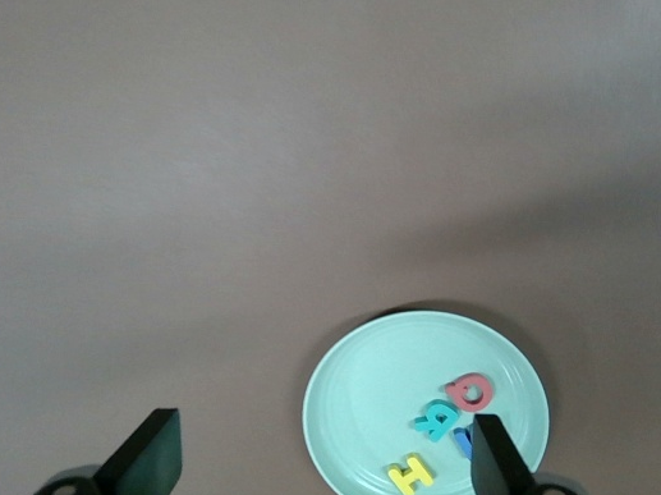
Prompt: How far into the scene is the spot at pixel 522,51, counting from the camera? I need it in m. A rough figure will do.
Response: 0.35

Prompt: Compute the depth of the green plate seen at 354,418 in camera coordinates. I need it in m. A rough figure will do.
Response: 0.43

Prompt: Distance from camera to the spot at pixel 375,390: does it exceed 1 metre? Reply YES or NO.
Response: NO

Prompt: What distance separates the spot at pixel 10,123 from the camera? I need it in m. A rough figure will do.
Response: 0.41

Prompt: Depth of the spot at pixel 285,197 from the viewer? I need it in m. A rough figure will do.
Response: 0.40

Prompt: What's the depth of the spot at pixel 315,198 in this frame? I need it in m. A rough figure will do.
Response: 0.40

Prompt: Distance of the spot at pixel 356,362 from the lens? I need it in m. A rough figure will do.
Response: 0.42

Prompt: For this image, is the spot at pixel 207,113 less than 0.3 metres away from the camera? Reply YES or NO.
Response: NO

